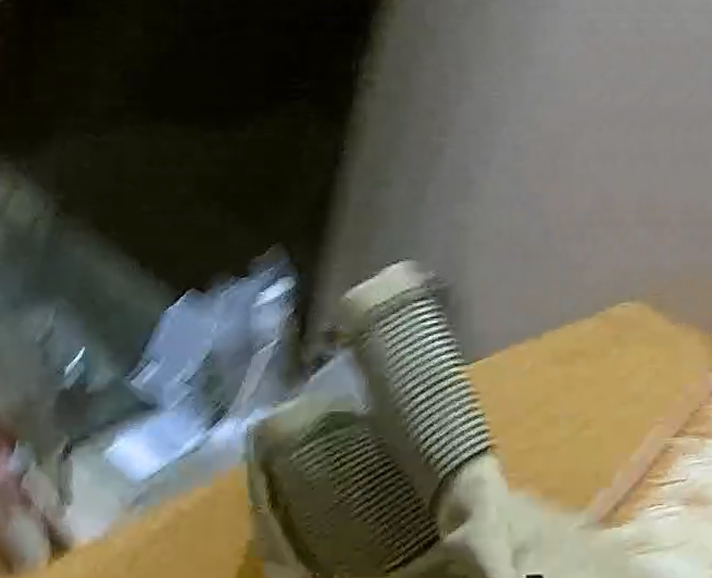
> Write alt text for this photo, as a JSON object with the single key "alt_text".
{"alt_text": "Blurry view of two ribbed gripper fingers over a tan surface, with shiny pale items on the left and a plain grey wall behind."}
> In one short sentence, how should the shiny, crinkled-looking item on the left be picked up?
Grip it gently so it isn't crushed or torn.
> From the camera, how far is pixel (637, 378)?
Roughly 436 mm
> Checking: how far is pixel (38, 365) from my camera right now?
Roughly 923 mm
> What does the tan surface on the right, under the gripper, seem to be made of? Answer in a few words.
Wood or a wood-like board
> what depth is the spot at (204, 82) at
Roughly 765 mm
